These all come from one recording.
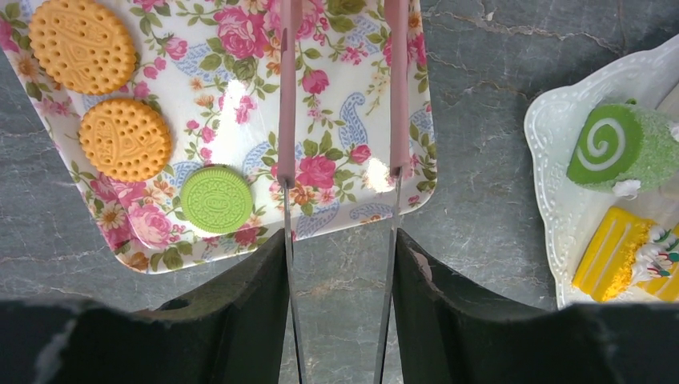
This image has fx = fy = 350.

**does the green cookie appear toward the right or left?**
Left.

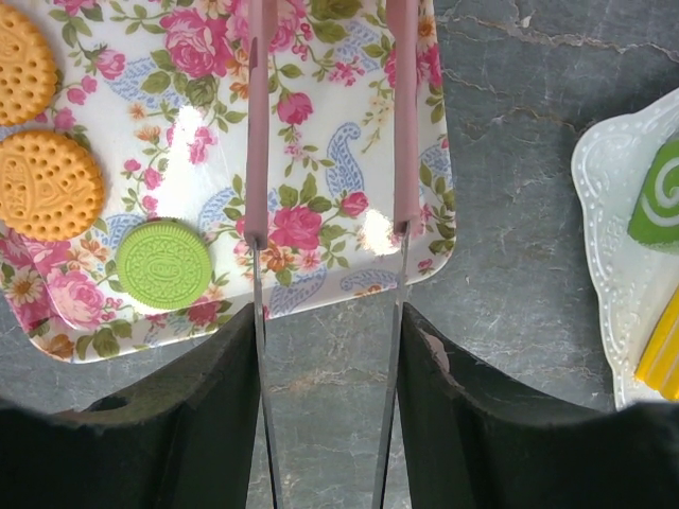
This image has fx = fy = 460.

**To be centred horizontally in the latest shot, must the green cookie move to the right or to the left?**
Right.

